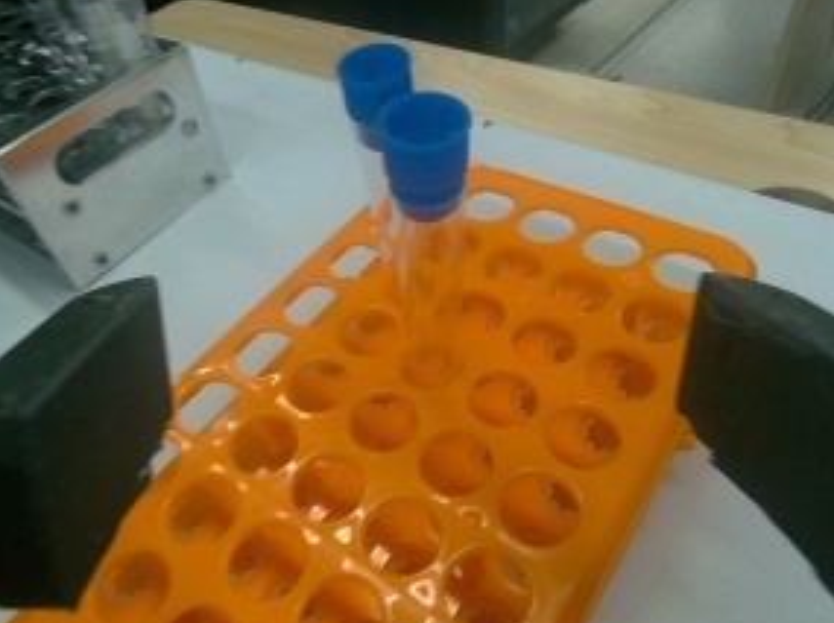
To head to the orange rack at column 378, row 522, should the blue cap at column 425, row 118 move down or up in the image?
down
Is the blue cap at column 425, row 118 too wide to fit in the gripper, which opens to 27 mm?
no
